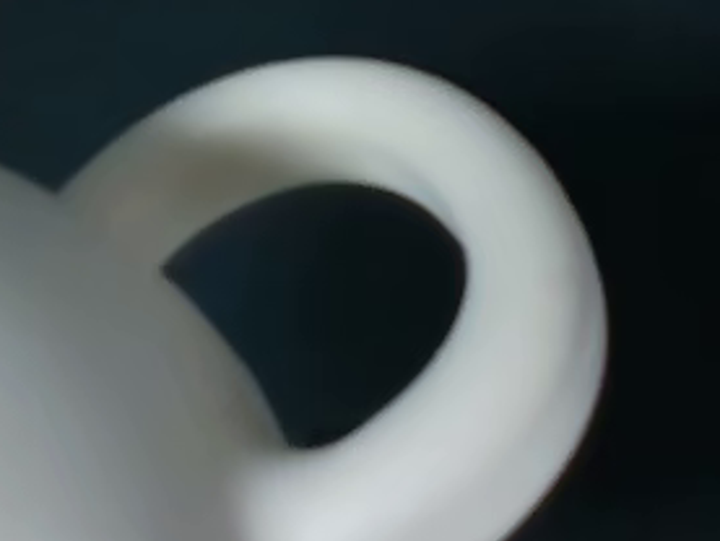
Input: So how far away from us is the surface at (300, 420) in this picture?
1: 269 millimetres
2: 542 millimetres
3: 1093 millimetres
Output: 1
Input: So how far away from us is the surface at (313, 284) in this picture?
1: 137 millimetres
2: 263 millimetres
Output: 2
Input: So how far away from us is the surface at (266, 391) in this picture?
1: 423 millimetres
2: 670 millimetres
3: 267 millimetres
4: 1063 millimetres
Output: 3
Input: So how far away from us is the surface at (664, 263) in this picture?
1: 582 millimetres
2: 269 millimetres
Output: 2
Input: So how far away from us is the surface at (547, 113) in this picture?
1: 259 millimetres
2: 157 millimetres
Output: 1
